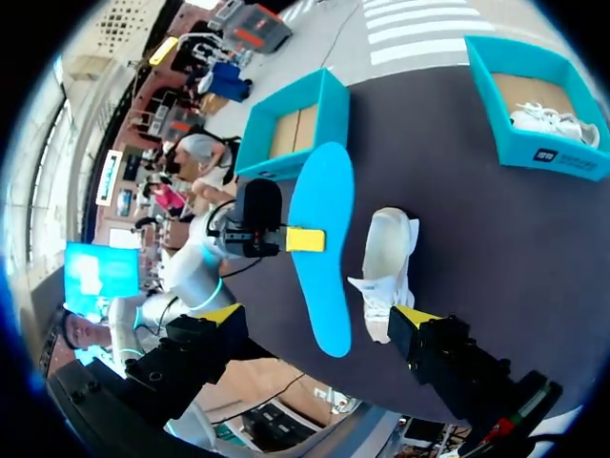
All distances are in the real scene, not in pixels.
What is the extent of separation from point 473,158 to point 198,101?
623.5cm

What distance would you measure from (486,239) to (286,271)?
568 mm

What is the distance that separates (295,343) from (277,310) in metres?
0.13

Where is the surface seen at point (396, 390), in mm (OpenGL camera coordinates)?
(202, -400, -371)

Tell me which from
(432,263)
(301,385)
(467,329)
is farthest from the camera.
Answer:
(301,385)

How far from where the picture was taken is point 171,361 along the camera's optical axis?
0.150 feet

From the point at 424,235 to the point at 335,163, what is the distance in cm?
28.8

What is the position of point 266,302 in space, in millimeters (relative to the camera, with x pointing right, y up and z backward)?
(-190, -249, -690)

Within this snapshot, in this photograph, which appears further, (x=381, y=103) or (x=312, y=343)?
(x=312, y=343)

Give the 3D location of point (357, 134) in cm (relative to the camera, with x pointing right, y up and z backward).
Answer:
(11.3, 28.7, -51.4)

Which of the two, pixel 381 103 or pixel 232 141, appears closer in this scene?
pixel 381 103

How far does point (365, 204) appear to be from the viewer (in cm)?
48.9

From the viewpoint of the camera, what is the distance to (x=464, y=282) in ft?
1.07

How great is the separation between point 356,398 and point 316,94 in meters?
0.96

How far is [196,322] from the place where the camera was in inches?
2.76

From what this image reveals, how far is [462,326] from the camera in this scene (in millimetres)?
64

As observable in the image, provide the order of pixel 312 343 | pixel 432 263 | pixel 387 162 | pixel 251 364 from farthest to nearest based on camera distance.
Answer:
pixel 251 364 > pixel 312 343 > pixel 387 162 > pixel 432 263

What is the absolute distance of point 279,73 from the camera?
2251mm

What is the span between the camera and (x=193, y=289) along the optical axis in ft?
1.03

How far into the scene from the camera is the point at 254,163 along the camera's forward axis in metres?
0.70

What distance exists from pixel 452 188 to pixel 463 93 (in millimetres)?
281

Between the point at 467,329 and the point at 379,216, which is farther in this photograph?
the point at 379,216

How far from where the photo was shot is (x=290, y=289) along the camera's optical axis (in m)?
0.62
